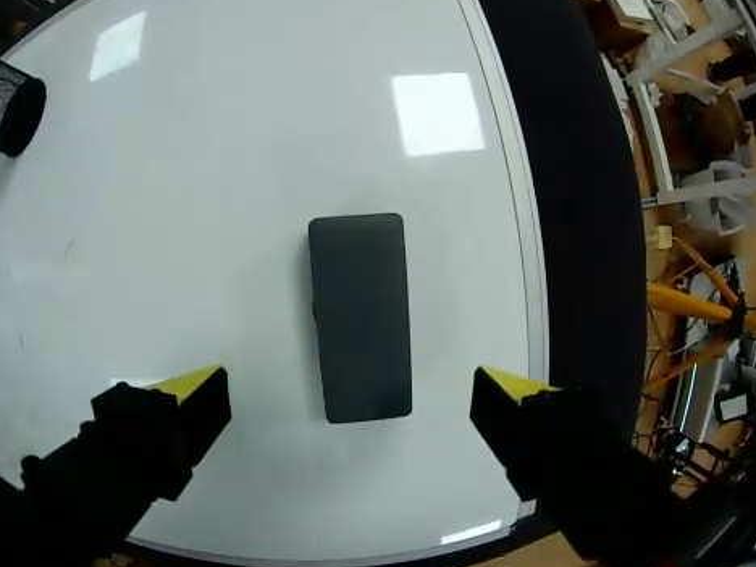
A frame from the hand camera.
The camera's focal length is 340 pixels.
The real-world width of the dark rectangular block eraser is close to 1.8 inches.
